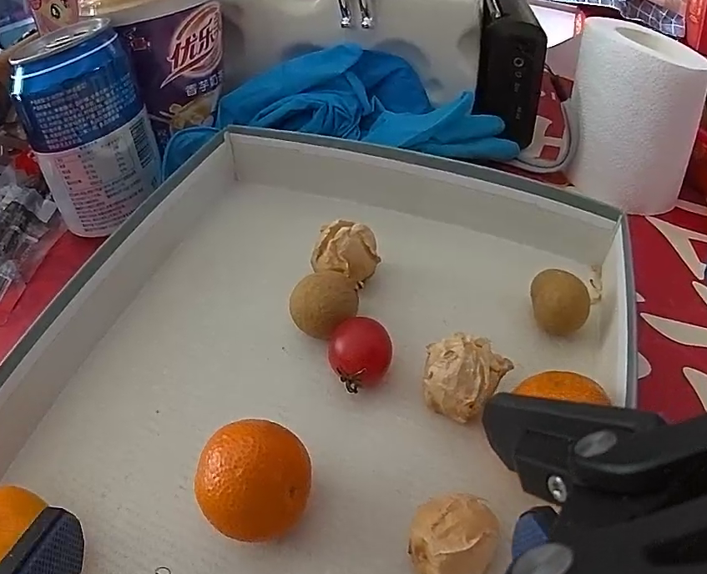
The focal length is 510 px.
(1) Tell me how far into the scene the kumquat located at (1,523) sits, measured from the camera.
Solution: Approximately 11.3 centimeters.
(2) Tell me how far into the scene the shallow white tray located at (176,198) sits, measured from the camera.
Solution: Approximately 23.5 centimeters.
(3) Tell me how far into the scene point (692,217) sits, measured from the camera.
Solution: Approximately 27.4 centimeters.
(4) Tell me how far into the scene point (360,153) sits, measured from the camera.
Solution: Approximately 24.7 centimeters.
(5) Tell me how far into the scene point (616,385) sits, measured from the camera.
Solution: Approximately 15.6 centimeters.
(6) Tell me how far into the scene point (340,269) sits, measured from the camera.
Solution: Approximately 20.6 centimeters.
